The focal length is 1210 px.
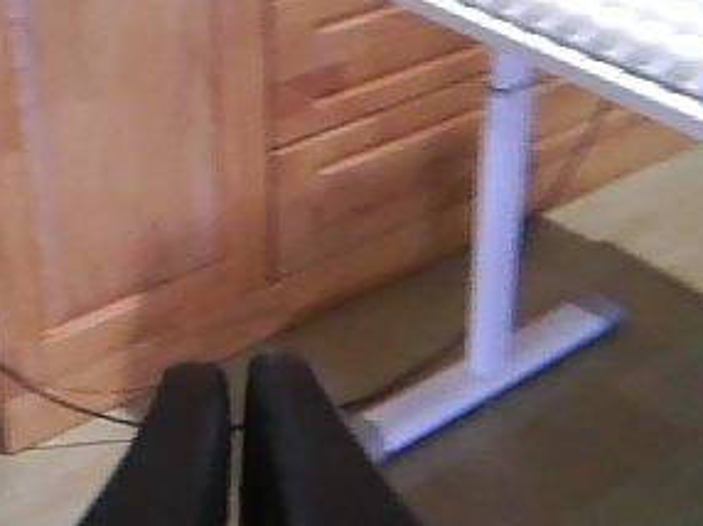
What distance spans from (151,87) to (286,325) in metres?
0.450

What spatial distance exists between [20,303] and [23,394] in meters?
0.123

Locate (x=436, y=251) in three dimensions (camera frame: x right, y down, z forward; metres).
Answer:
(0.121, -0.017, 1.773)

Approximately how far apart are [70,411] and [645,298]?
0.787m

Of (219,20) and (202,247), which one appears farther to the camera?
(202,247)

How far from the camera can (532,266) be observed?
5.768 ft

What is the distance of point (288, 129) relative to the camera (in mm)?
1469

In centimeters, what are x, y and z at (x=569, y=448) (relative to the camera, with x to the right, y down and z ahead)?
(24.9, 21.3, 147.3)

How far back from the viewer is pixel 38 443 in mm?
1436

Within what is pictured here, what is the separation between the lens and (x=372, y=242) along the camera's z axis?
167.1 cm

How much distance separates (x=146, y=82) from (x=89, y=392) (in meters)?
0.399

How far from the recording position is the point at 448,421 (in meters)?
1.489

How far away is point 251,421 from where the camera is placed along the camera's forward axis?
0.340 ft

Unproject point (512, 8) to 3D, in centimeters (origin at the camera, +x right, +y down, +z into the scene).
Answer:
(12.0, -18.9, 90.3)

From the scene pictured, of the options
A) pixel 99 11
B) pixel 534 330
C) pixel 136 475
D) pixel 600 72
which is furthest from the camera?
pixel 534 330

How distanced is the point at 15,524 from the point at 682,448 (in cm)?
76.3

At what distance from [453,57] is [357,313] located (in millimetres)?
371

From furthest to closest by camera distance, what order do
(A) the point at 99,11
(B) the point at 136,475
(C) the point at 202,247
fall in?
(C) the point at 202,247 > (A) the point at 99,11 > (B) the point at 136,475

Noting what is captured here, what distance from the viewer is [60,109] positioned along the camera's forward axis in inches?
48.90

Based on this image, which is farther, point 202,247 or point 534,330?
point 534,330

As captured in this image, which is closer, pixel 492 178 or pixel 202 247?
pixel 492 178

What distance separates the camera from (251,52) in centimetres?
137.5

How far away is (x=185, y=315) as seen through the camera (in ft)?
4.927
